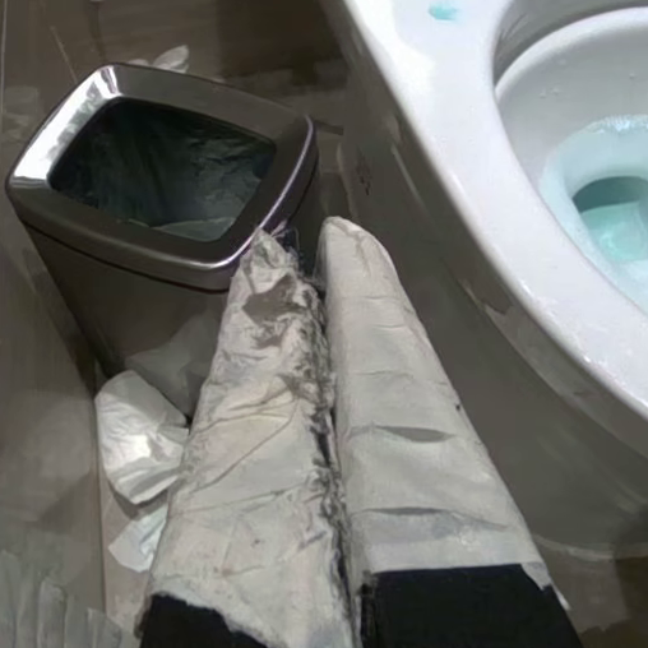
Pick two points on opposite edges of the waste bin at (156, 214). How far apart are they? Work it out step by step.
Real size ~ 23.8 cm
Endpoints: (76, 320), (247, 95)
Size in the image = sqrt((247 - 76)**2 + (320 - 95)**2) = 283 px
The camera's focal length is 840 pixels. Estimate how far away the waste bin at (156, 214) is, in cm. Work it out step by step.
Depth = focal length * real size / size in the image = 840 * 23.8 / 283 = 70.6 cm
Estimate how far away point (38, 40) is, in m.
0.958
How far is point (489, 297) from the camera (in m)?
0.435
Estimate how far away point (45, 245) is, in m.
0.663
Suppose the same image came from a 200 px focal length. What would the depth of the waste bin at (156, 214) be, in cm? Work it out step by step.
Depth = focal length * real size / size in the image = 200 * 23.8 / 283 = 16.8 cm
